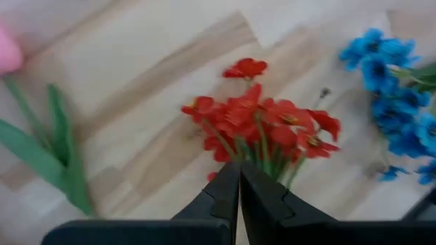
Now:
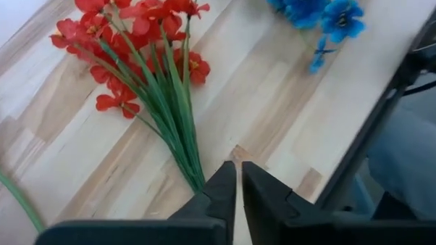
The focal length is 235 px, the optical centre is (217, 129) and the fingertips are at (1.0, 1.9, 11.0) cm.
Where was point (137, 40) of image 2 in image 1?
[272, 143]
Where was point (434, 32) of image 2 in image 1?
out of view
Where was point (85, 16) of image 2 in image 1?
[229, 103]
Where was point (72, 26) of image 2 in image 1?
[210, 104]
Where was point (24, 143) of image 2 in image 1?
[122, 194]
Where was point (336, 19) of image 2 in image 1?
[433, 171]
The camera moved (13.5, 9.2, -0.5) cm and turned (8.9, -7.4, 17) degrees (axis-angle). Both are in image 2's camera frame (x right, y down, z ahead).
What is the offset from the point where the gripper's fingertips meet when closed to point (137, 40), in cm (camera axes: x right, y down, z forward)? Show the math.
Same point in image 1: (272, 143)
Lens distortion: small
With the camera's turn undone = (272, 143) rotated by (-8.9, 7.4, -17) degrees = (313, 159)
Disparity in x = 313 − 137 = 176 px
Pixels from centre = 313 − 217 = 96 px
Depth = (focal length × move right − pixels from centre × move ahead) ÷ disparity = (235 × 13.5 − 96 × (-0.5)) ÷ 176 = (3172.5 − (-48)) ÷ 176 = 3220.5 ÷ 176 = 18.3 cm
Right of the camera = (x − centre x) × depth ÷ focal length = (137 − 217) × 18.3 ÷ 235 = -6.2 cm
Down from the camera = (y − centre y) × depth ÷ focal length = (40 − 129) × 18.3 ÷ 235 = -6.9 cm
Offset = (right, down, depth) − fingertips = (-6.2, -6.9, 18.3) − (1.0, 1.9, 11.0) = (-7.2, -8.8, 7.3) cm
Between the fingers? no
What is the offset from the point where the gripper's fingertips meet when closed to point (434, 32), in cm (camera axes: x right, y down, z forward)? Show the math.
Same point in image 1: out of view, so can't triangulate
Depth ≈ 23.3 cm
Right of the camera ≈ 21.7 cm
Down from the camera ≈ -9.7 cm
Offset = (right, down, depth) − fingertips = (21.7, -9.7, 23.3) − (1.0, 1.9, 11.0) = (20.7, -11.6, 12.3) cm
Between the fingers? no
